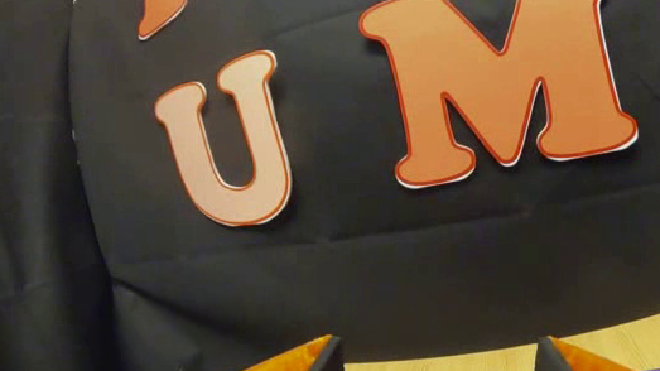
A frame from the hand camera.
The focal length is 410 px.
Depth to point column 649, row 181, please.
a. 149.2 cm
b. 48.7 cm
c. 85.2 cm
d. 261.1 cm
b
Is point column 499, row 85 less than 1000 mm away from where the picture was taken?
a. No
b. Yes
b
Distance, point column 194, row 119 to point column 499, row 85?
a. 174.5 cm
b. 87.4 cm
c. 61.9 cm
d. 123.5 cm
c
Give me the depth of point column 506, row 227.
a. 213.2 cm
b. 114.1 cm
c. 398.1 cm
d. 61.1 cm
d
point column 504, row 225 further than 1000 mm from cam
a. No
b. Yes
a
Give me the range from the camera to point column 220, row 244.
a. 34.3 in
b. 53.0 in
a
